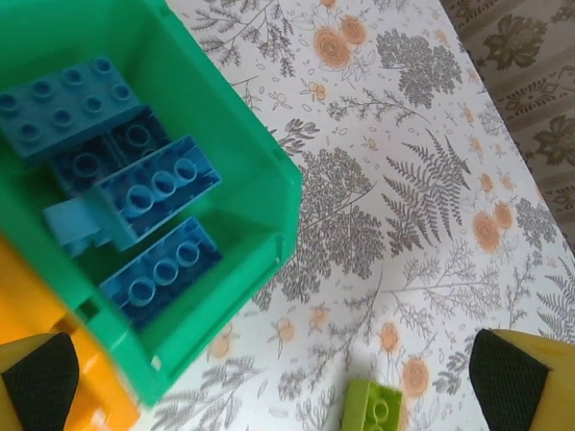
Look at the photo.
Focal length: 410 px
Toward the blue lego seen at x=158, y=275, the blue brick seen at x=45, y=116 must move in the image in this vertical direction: down.
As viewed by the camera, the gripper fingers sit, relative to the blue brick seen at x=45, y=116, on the right.
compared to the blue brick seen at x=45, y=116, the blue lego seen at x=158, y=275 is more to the right in this shot.
